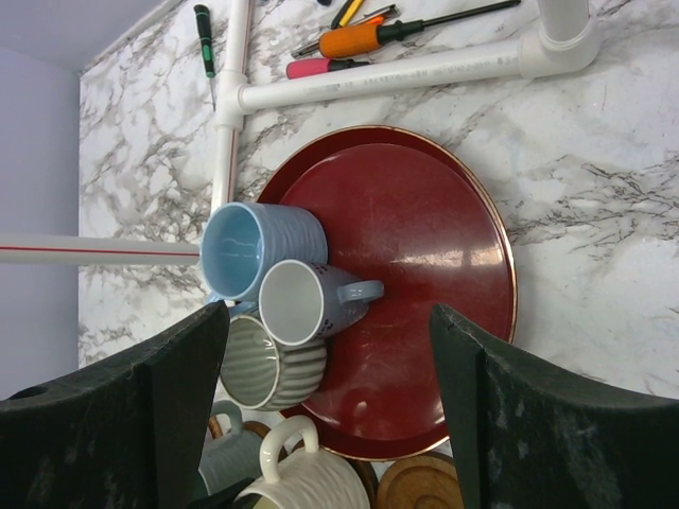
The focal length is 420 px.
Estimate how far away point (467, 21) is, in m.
0.35
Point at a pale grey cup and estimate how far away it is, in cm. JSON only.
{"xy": [256, 386], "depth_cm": 40.5}
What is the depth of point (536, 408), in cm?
6.6
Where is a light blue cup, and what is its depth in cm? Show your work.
Location: (248, 238)
Opposite edges: (201, 252), (327, 252)
Size in pixels = 327 - 201 = 126 px
Real size ≈ 12.4 cm
Depth = focal length * real size / size in pixels = 420 * 12.4 / 126 = 41.3 cm
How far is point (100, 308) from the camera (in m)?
0.70
